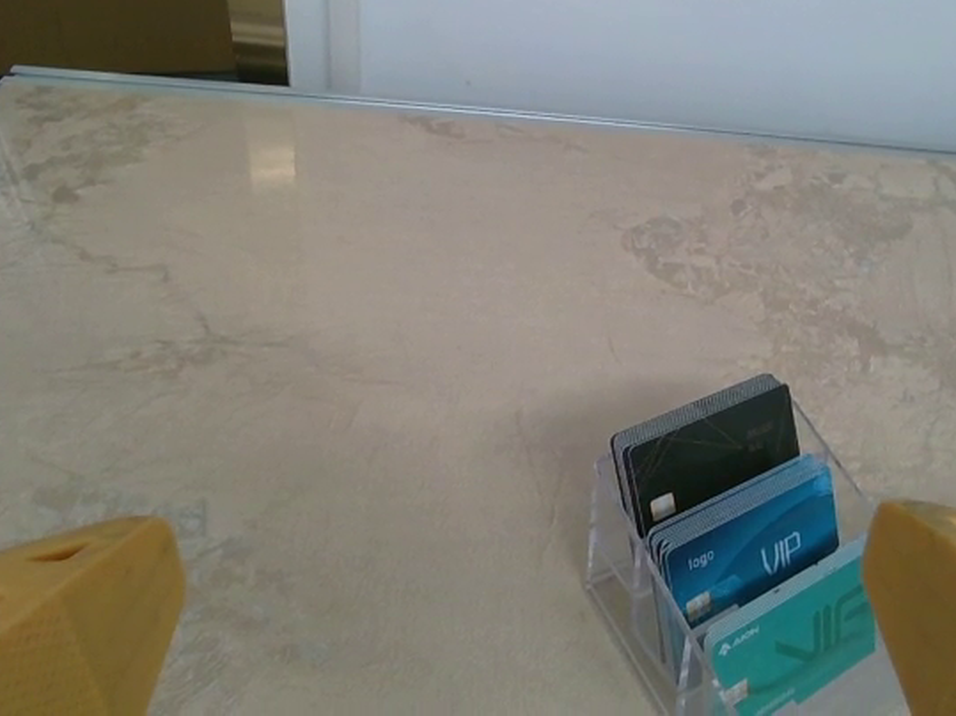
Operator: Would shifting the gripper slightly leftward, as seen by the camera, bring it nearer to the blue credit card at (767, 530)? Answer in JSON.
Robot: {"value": "no"}
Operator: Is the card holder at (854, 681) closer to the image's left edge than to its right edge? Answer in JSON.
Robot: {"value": "no"}
